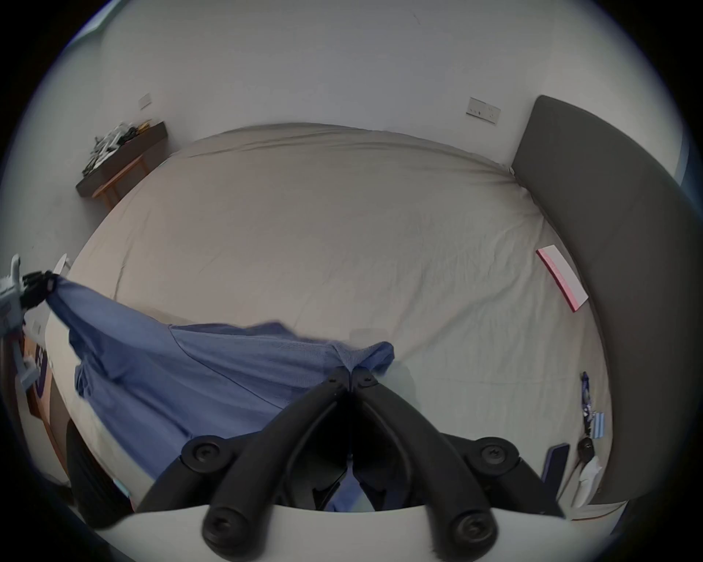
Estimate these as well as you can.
Prompt: Quick one: depth of pixel (346, 138)?
Response: 76.1 cm.

Prompt: For this image, determine the depth of pixel (443, 156).
Response: 73.7 cm.

Prompt: How far into the scene is pixel (367, 303), counting from the camera?
Response: 32.7 cm.

Prompt: Which sits further from the lens, pixel (417, 170) or pixel (341, 240)?
Response: Pixel (417, 170).

Prompt: Find the real distance, not the image one, between pixel (341, 240) and pixel (367, 303).
Response: 14.5 cm.

